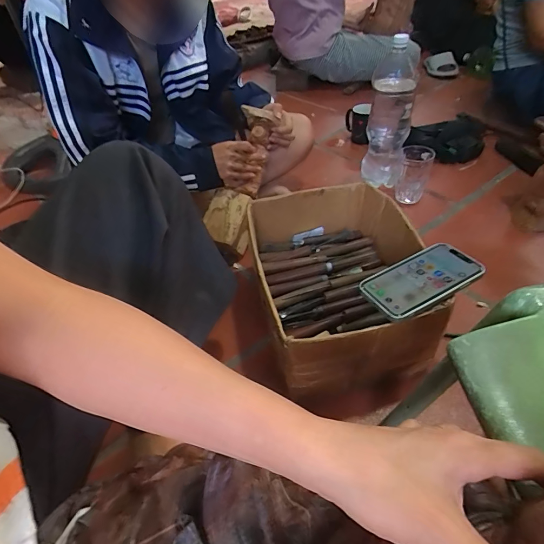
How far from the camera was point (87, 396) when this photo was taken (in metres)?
0.24

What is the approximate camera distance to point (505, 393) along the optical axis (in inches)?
9.85

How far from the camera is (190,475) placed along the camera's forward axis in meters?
0.28

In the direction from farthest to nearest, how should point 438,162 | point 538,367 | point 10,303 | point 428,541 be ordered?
point 438,162
point 538,367
point 10,303
point 428,541

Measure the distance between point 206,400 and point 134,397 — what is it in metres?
0.05

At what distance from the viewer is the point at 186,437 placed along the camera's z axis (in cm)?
22.6

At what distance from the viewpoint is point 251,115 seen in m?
0.78

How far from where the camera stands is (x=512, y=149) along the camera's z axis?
40.79 inches

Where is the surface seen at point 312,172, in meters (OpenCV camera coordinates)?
(0.115, -0.284, 1.034)

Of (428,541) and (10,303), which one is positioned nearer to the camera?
(428,541)

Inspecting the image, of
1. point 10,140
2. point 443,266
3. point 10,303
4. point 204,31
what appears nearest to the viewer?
point 10,303

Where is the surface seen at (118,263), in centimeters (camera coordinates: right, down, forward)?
(-14.9, -0.9, 35.0)

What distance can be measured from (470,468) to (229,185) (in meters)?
0.68

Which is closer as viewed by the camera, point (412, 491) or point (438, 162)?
point (412, 491)

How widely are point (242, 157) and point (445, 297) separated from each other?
18.76 inches

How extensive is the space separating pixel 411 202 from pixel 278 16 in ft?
4.07

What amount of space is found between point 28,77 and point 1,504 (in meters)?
2.02

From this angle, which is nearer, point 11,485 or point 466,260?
point 11,485

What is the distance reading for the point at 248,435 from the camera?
0.20 metres

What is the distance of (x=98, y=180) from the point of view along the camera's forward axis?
342mm

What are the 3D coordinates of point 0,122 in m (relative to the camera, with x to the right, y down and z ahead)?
(-1.077, -0.593, 1.430)

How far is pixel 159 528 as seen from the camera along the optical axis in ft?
0.79

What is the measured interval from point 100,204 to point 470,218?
2.592 ft
